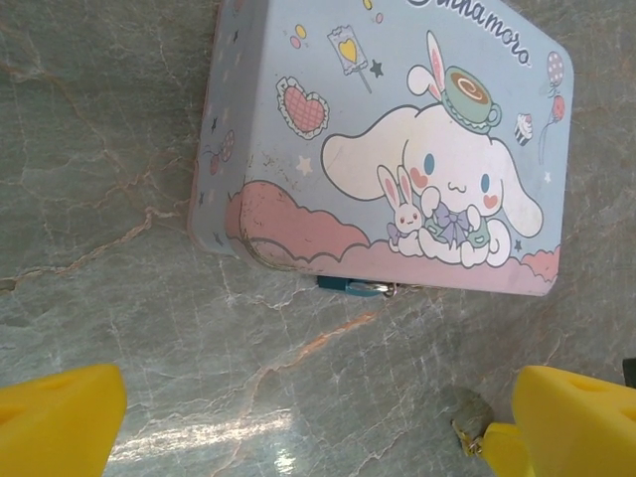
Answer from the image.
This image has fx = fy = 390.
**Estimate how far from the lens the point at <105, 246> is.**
15.9 cm

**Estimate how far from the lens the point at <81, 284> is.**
15.4 cm

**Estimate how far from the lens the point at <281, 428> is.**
20.1 cm

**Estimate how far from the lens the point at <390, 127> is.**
13.9 cm

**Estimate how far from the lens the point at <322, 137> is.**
12.4 cm

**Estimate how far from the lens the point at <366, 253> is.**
13.4 cm

